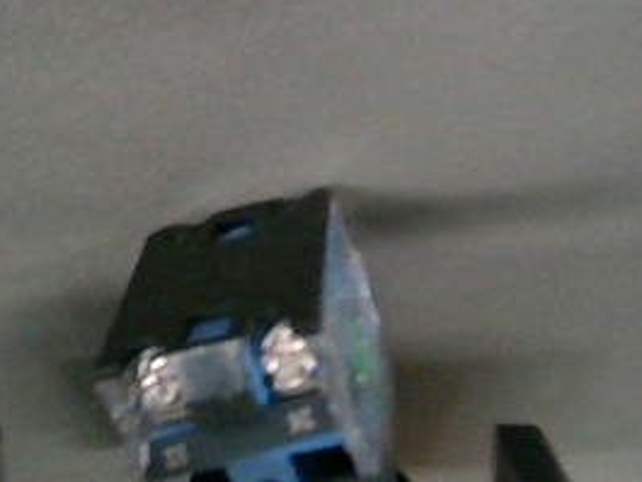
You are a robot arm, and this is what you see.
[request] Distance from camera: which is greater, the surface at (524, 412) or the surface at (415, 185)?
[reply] The surface at (524, 412) is more distant.
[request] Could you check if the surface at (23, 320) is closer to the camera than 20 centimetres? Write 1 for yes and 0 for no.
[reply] 1
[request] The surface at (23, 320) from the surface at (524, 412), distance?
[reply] Best guess: 8.9 centimetres.
